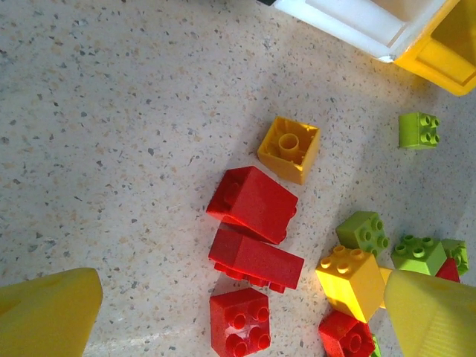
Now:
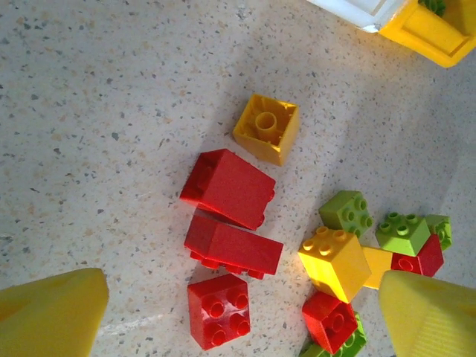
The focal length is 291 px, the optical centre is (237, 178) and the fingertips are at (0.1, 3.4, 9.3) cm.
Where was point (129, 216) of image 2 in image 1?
[159, 226]
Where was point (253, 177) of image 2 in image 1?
[277, 193]
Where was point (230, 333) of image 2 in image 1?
[251, 346]
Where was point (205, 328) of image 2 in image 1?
[227, 339]
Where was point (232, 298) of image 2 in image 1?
[253, 311]
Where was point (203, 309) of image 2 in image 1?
[226, 320]
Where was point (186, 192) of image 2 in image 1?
[212, 206]
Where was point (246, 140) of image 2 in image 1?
[269, 159]
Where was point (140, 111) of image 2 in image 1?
[174, 129]
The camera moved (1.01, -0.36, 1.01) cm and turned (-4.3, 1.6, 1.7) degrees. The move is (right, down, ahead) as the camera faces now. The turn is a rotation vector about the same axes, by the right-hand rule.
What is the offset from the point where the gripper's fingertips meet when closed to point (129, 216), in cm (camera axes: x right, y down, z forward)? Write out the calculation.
Same point in image 1: (159, 226)
Lens distortion: small
Without the rotation = (159, 226) rotated by (4.3, -1.6, -1.7) degrees = (152, 206)
Parallax in x = 152 - 129 = 23 px
Pixels from centre = 152 - 237 = -85 px
Depth = (focal length × move right - pixels from centre × move ahead) / parallax = (291 × 1.01 - (-85) × 1.01) / 23 = (293.91 - (-85.85)) / 23 = 379.76 / 23 = 16.5 cm
Right of the camera = (x - centre x) × depth / focal length = (129 - 237) × 16.5 / 291 = -6.1 cm
Down from the camera = (y - centre y) × depth / focal length = (216 - 178) × 16.5 / 291 = 2.2 cm
Offset = (right, down, depth) - fingertips = (-6.1, 2.2, 16.5) - (0.1, 3.4, 9.3) = (-6.2, -1.2, 7.2) cm
Between the fingers? no
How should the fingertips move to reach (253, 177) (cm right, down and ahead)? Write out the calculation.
Same point in image 1: (277, 193)
Lens distortion: small
Without the rotation = (277, 193) rotated by (4.3, -1.6, -1.7) degrees = (269, 170)
Parallax in x = 269 - 253 = 16 px
Pixels from centre = 269 - 237 = 32 px
Depth = (focal length × move right - pixels from centre × move ahead) / parallax = (291 × 1.01 - 32 × 1.01) / 16 = (293.91 - 32.32) / 16 = 261.59 / 16 = 16.3 cm
Right of the camera = (x - centre x) × depth / focal length = (253 - 237) × 16.3 / 291 = 0.9 cm
Down from the camera = (y - centre y) × depth / focal length = (177 - 178) × 16.3 / 291 = -0.1 cm
Offset = (right, down, depth) - fingertips = (0.9, -0.1, 16.3) - (0.1, 3.4, 9.3) = (0.8, -3.5, 7.0) cm
Between the fingers? no
